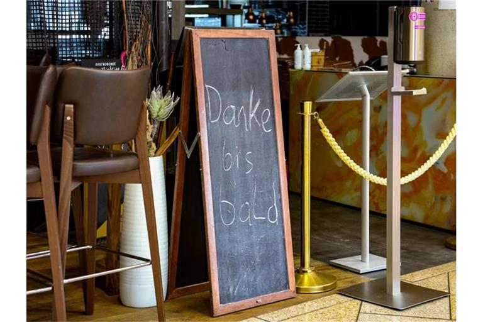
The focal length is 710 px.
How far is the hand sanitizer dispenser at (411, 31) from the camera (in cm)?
321.1
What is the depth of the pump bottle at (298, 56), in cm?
599.2
